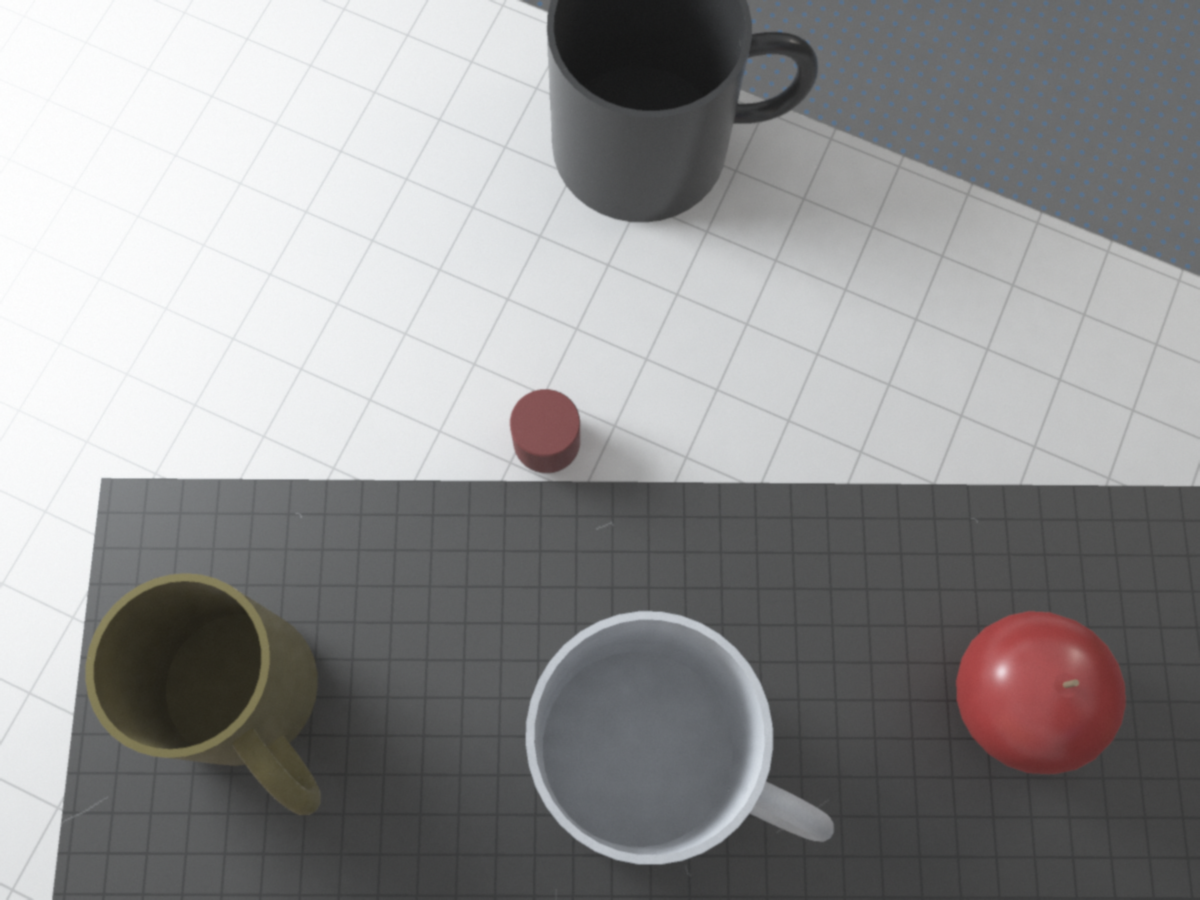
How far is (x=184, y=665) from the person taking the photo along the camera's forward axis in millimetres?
565

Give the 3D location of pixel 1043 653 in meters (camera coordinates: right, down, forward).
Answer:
(0.181, 0.083, 0.515)

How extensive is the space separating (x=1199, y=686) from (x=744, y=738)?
220 mm

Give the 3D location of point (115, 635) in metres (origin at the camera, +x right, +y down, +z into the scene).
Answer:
(-0.190, 0.073, 0.494)

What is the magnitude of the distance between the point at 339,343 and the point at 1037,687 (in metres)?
0.353

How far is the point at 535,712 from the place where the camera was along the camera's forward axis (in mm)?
461

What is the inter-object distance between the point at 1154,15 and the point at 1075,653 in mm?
1548

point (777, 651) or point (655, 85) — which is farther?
point (655, 85)

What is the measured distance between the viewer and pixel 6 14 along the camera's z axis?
2.166 ft

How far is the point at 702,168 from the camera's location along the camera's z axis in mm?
599

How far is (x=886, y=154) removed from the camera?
25.37 inches

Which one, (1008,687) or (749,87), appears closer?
(1008,687)

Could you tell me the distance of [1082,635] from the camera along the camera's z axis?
523 mm

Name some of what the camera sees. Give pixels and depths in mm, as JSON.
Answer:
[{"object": "cylinder", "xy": [545, 430], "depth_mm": 569}]

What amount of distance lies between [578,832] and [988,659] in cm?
19.2

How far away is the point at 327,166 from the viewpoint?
63.9 cm

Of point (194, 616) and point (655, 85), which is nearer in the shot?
point (194, 616)

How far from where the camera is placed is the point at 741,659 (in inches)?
18.40
